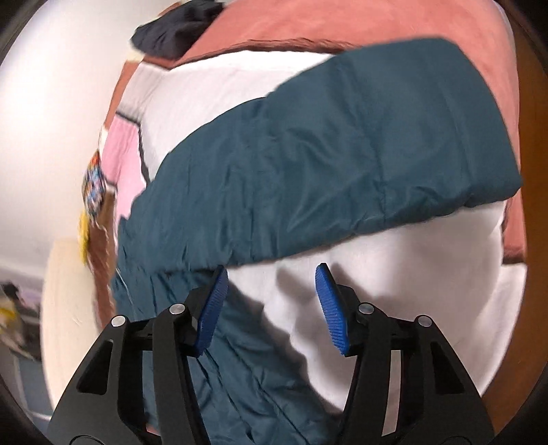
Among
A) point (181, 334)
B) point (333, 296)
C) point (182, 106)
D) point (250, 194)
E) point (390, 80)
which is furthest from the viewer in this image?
point (182, 106)

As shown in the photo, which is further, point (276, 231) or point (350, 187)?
point (276, 231)

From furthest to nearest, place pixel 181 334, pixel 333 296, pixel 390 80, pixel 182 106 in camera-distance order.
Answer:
pixel 182 106
pixel 390 80
pixel 333 296
pixel 181 334

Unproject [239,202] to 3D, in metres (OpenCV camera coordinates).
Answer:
(-0.027, -0.013, 0.177)

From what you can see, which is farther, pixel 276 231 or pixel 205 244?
pixel 205 244

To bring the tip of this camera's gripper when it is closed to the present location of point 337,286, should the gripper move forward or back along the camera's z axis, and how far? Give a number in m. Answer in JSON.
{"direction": "back", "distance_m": 0.039}

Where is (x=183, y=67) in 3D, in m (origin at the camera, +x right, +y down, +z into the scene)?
(-0.325, -0.559, 0.576)

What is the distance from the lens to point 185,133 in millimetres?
344

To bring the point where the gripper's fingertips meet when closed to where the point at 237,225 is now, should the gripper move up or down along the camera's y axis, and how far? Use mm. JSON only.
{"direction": "up", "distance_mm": 30}

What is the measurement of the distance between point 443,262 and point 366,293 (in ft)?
0.163

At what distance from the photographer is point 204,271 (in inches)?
7.80

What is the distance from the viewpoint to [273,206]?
0.511 feet

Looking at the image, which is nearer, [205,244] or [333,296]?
[333,296]

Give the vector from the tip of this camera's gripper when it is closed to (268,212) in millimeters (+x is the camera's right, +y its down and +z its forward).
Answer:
(-3, -41, 28)

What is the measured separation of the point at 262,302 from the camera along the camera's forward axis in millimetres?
158

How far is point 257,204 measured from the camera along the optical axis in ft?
0.546

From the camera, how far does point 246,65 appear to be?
0.829 ft

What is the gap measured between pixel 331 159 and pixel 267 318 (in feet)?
0.420

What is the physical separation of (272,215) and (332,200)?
0.047 metres

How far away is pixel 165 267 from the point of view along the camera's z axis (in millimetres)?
233

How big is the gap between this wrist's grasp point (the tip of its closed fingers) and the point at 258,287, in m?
0.043

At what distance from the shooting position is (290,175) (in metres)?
0.153

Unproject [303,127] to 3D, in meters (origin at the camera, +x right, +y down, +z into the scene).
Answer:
(0.026, -0.072, 0.154)

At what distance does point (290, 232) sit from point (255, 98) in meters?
0.170

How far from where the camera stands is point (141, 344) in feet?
0.189

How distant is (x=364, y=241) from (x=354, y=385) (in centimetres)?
8.8

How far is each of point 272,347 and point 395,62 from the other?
0.236 meters
